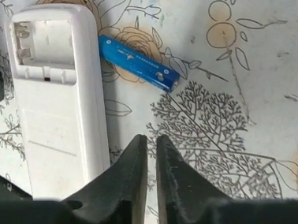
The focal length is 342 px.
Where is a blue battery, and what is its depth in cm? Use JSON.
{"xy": [139, 62], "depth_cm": 15.5}
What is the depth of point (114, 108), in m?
0.176
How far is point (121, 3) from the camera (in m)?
0.160
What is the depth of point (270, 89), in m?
0.144
